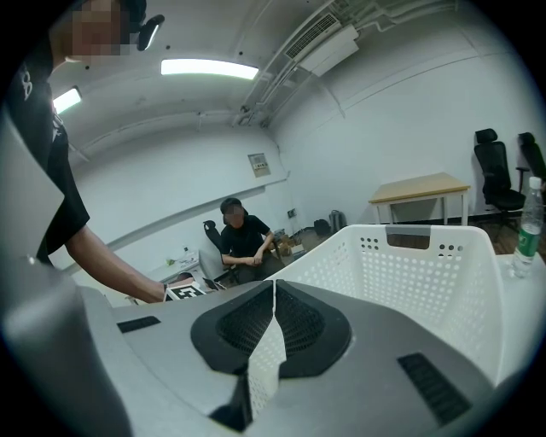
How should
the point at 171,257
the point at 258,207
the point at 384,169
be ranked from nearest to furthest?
the point at 384,169 → the point at 171,257 → the point at 258,207

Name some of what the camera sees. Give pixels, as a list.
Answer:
- perforated wall [266, 358]

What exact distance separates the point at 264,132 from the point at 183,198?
251.5cm

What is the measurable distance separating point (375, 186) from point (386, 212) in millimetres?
490

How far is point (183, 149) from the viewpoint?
2.023 metres

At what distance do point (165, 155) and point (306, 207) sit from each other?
3.243m

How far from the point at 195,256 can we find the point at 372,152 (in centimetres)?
309.9

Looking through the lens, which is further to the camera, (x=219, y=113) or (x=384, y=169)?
(x=219, y=113)

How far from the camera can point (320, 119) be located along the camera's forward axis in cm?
206.7

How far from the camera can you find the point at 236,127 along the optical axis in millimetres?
2622

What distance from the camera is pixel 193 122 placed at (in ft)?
6.639

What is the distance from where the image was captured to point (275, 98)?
92.92 inches

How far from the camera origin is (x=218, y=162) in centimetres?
239.5

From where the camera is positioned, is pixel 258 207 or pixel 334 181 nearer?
pixel 334 181

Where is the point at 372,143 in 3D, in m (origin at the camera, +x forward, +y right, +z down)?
(1.609, 1.579, -1.192)

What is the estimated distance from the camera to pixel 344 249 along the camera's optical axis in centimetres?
26.0

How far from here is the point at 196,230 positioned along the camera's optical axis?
2.167 metres

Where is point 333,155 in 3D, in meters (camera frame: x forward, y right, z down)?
(2.199, 1.128, -1.187)
